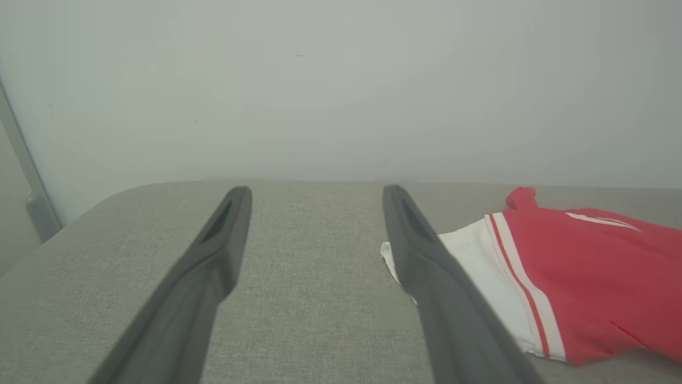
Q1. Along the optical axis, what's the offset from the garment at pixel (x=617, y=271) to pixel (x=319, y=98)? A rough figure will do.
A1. ~0.33 metres.

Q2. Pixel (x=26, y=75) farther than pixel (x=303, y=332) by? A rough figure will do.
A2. ~0.32 metres.

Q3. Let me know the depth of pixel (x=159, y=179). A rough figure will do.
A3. ~0.69 metres.

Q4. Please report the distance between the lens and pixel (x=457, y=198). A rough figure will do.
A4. ~0.44 metres.

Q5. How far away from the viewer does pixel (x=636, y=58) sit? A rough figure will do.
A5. ~0.53 metres.

